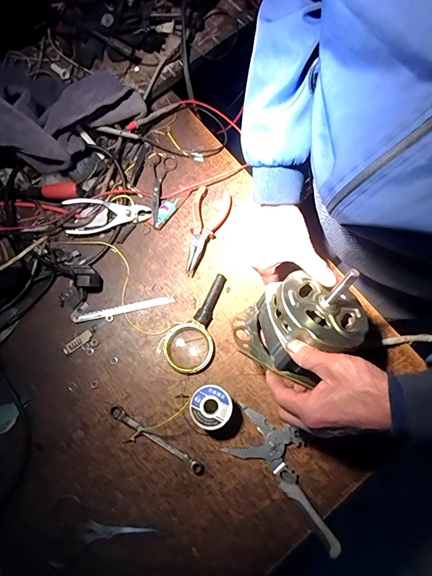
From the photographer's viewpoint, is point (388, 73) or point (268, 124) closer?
point (388, 73)

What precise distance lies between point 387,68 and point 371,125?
1.49 inches

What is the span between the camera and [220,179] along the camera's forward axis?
584 millimetres

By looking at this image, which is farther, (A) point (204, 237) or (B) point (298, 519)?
(A) point (204, 237)

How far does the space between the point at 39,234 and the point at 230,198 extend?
0.988 feet

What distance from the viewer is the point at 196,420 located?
0.435 meters

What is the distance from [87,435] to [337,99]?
48.2 cm

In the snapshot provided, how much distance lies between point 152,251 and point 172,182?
0.124 metres

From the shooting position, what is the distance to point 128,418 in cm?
47.4

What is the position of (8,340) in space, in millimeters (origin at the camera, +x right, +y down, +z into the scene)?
(-294, 74, 504)

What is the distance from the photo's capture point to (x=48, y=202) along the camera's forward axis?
54.8 cm

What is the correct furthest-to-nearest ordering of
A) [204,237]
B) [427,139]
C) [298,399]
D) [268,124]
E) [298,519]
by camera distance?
[204,237] → [298,519] → [268,124] → [298,399] → [427,139]

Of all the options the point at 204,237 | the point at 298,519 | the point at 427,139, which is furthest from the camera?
the point at 204,237

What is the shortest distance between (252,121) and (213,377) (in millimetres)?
333

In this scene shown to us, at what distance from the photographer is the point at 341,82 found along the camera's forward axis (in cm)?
29.8

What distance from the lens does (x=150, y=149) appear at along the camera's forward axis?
0.596 meters

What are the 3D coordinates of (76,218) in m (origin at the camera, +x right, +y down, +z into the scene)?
(-0.218, -0.108, 0.557)

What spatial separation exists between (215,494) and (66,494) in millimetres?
190

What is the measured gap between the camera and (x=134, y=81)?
0.602 meters

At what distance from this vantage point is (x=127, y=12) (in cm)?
60.0

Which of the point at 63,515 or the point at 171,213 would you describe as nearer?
the point at 63,515

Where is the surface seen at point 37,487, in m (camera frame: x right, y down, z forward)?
(-0.229, 0.256, 0.457)

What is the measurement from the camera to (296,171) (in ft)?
1.373
